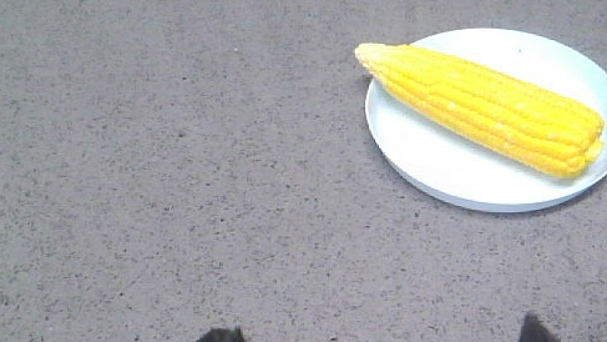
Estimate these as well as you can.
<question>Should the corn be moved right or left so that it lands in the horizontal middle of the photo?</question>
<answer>left</answer>
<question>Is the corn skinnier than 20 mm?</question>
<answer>Nope</answer>
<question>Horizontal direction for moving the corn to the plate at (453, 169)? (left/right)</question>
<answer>left</answer>
